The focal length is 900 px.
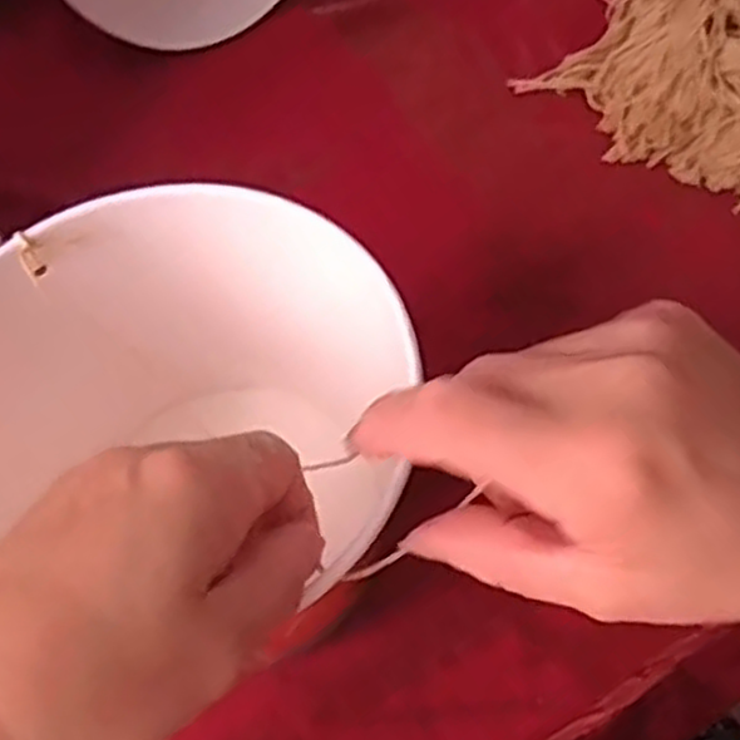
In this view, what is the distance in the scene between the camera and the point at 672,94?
0.483m

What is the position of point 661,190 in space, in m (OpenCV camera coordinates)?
(0.161, -0.098, 0.490)

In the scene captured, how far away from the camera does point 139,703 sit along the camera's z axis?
0.200m

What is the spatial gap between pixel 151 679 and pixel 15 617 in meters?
0.032

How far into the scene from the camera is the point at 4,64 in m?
0.565

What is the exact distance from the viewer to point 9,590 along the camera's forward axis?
0.646 ft

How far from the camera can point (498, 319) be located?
494mm

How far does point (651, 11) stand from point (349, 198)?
19.9cm

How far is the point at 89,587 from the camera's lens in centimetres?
19.8

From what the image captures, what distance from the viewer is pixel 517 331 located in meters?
0.487

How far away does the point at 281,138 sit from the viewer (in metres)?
0.549

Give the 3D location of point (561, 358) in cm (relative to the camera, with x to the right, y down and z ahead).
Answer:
(5.0, -0.3, 23.2)

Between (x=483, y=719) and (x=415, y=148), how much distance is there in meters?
0.321

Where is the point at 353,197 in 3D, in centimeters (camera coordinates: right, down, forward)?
(-0.9, -10.0, 53.5)

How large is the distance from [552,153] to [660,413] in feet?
1.087

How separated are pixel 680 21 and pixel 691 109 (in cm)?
4.7

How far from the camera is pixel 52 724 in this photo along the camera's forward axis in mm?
190

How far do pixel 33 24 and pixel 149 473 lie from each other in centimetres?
45.2
